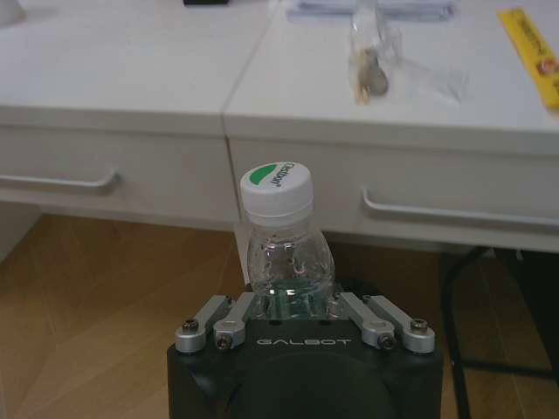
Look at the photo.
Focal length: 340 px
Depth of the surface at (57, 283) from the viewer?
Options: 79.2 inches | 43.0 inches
43.0 inches
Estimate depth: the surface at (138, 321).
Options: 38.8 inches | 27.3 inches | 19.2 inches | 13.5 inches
38.8 inches
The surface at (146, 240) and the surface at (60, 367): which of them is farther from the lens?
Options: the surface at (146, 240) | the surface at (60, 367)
the surface at (146, 240)
